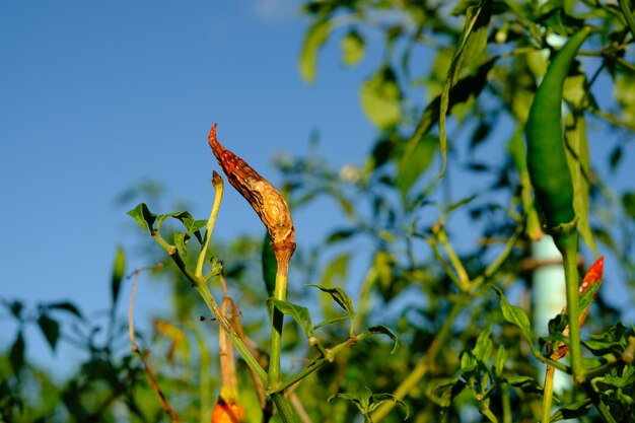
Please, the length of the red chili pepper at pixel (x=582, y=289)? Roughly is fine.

3 cm or so.

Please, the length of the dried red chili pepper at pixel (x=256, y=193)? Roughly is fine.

4 cm or so.

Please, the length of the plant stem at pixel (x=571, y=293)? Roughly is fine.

4 cm or so.

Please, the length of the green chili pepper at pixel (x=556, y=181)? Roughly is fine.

9 cm or so.

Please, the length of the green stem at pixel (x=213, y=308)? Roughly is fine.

5 cm or so.

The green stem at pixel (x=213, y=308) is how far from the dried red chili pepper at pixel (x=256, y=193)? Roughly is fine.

Straight line: 3 cm.

